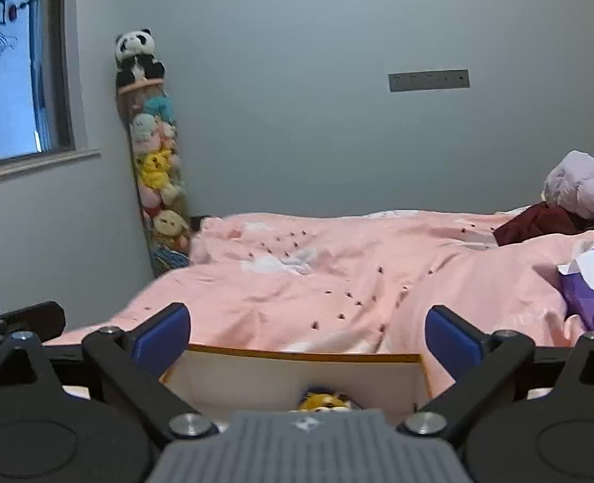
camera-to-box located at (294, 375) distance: 47 cm
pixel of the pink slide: not in this picture
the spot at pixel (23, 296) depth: 130 cm
